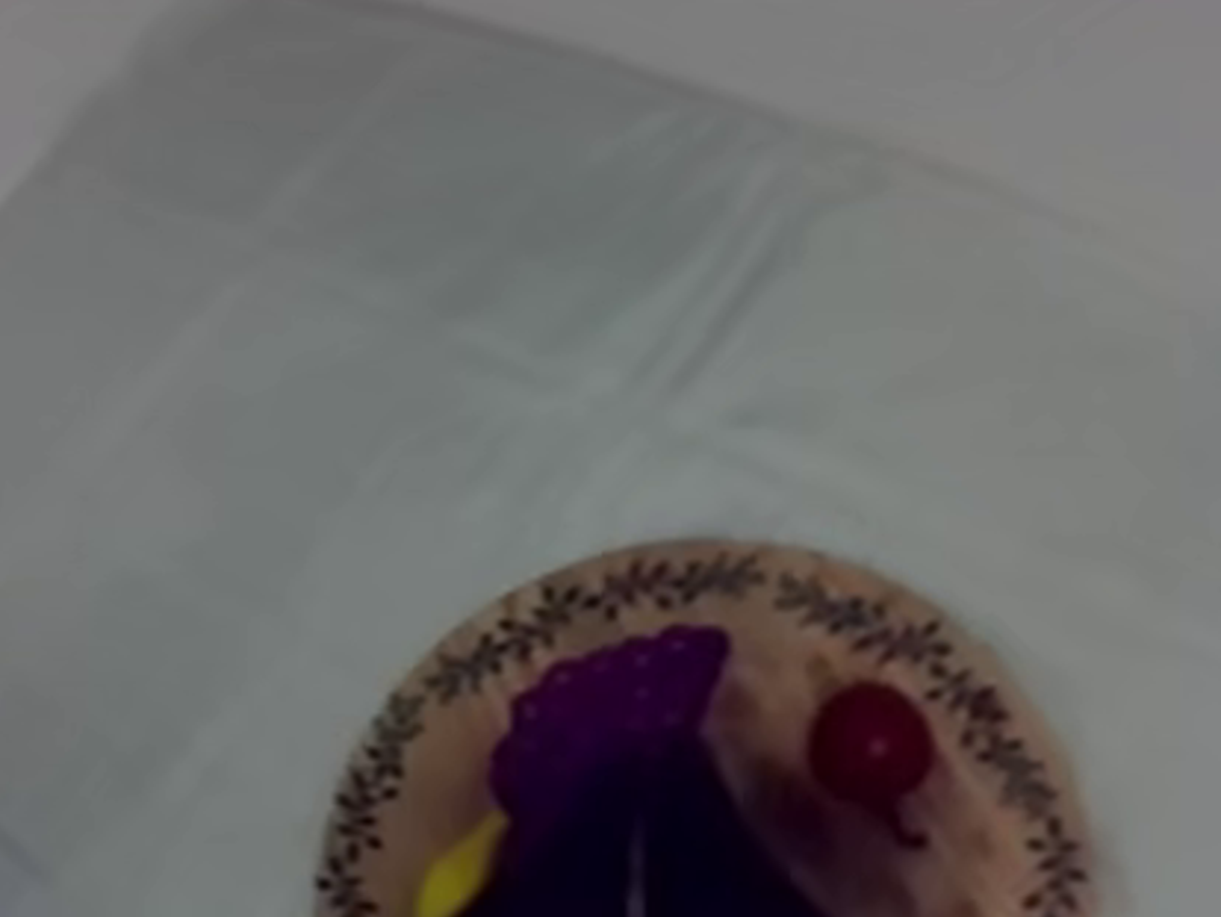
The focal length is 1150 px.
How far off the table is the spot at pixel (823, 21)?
~6.1 cm
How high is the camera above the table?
~45.3 cm
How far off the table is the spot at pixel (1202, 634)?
~0.0 cm
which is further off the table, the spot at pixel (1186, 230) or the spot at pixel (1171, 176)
the spot at pixel (1171, 176)
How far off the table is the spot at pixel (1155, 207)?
~2.4 cm
